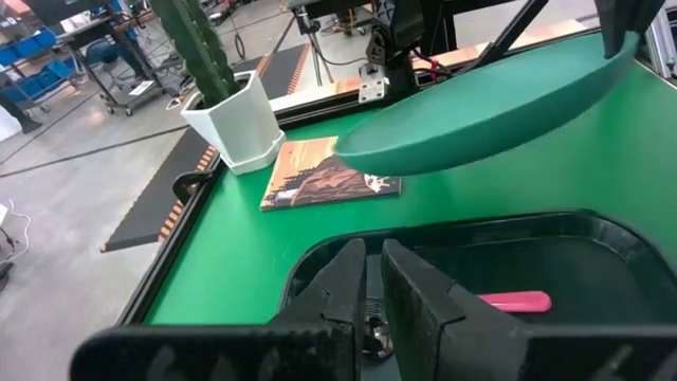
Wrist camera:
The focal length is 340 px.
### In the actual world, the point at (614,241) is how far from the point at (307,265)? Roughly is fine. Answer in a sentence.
I get 0.31 meters.

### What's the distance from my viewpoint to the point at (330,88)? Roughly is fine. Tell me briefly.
Estimated at 0.78 meters.

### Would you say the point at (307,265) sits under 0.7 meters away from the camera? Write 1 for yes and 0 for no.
1

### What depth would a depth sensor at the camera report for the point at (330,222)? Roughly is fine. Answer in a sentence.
It's about 0.46 meters away.

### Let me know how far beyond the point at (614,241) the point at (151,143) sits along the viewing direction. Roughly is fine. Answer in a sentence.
I'd say 2.87 meters.

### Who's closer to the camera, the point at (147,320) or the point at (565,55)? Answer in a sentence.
The point at (565,55) is nearer the lens.

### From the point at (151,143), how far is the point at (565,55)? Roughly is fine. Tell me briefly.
About 3.49 meters, straight-line.

